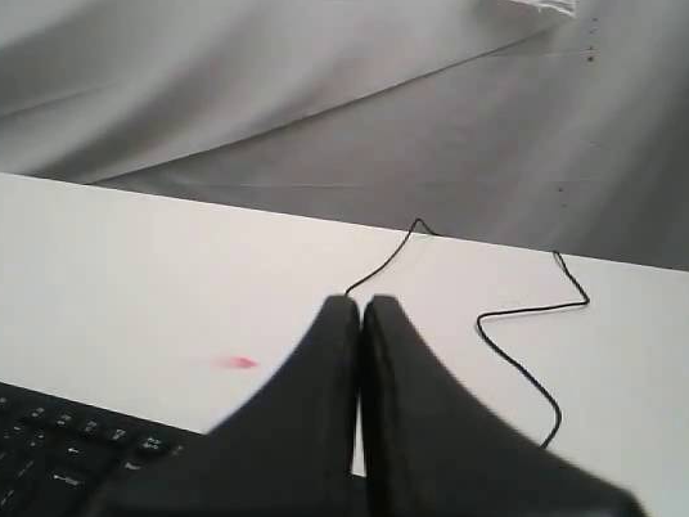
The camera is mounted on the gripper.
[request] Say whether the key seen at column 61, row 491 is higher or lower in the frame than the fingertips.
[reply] lower
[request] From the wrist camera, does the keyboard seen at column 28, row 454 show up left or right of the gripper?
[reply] left
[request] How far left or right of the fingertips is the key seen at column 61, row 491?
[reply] 15.3 centimetres left
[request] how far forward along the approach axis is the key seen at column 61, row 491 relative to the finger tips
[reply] 16.1 centimetres
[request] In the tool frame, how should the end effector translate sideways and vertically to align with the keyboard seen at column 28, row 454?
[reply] 18.1 centimetres left, 18.7 centimetres down
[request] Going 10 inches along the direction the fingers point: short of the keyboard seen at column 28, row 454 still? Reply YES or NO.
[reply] NO
